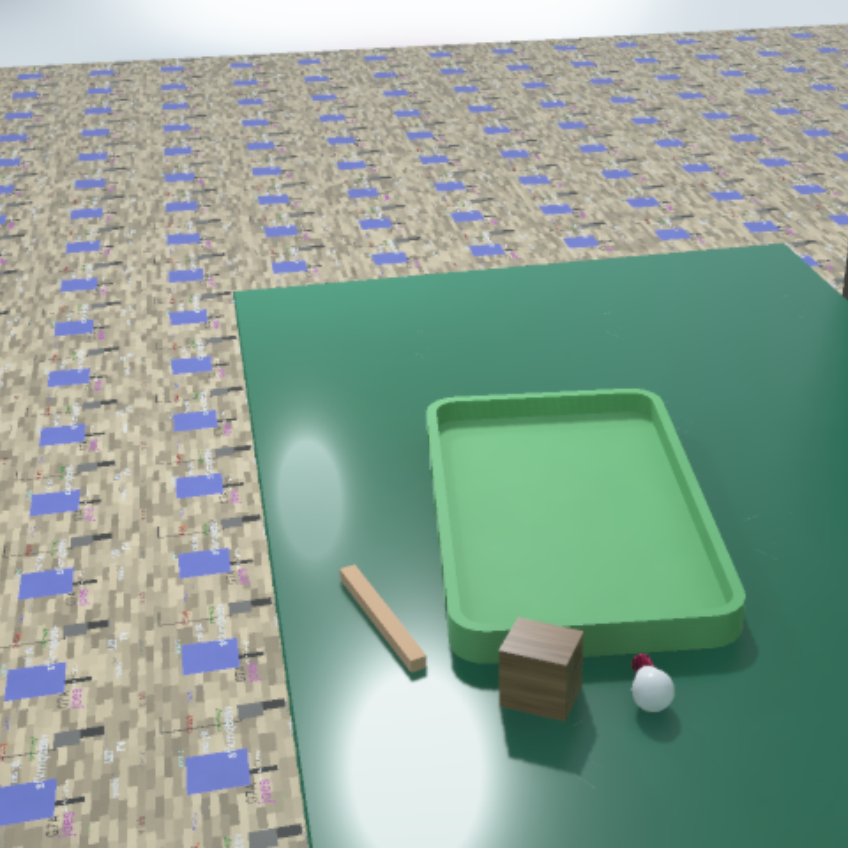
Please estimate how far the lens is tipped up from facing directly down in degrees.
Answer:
around 61°
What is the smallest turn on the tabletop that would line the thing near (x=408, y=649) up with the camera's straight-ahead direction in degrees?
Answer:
around 25°
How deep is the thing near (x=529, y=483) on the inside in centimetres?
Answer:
around 2.0 centimetres
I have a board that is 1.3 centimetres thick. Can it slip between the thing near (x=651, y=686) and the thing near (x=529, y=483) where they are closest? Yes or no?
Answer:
yes
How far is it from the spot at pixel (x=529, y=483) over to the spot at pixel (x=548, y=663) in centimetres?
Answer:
around 28.4 centimetres
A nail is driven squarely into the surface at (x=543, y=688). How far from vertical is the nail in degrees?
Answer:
around 90°
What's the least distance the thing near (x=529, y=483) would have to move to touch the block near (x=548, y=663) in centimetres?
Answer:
around 1.1 centimetres
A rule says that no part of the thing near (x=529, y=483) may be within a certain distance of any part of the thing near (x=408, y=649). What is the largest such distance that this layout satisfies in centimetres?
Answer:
around 2.4 centimetres
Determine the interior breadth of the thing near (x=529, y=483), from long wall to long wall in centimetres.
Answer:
around 19.6 centimetres
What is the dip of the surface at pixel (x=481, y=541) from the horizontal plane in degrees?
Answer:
around 0°
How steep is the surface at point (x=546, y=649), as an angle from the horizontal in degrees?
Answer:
around 0°
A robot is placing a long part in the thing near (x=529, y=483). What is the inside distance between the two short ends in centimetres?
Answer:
around 32.8 centimetres
